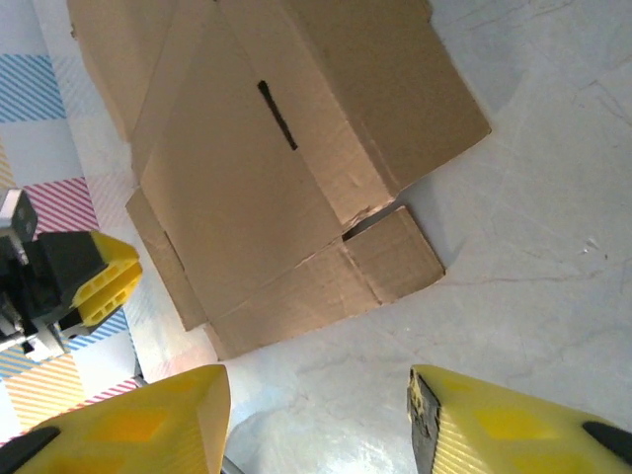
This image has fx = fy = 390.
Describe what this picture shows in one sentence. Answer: A partly unfolded brown cardboard box lies on a pale grey surface beside a patterned cloth, with yellow gripper fingers at the bottom edge and another yellow-tipped gripper at the left.
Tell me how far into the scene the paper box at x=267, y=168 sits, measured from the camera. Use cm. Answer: 23.0
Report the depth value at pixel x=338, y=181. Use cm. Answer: 18.1
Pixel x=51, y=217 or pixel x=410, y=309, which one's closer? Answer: pixel x=410, y=309
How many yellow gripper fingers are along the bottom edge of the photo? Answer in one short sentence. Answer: There are two yellow gripper fingers along the bottom edge.
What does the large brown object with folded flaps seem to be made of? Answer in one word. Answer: Cardboard
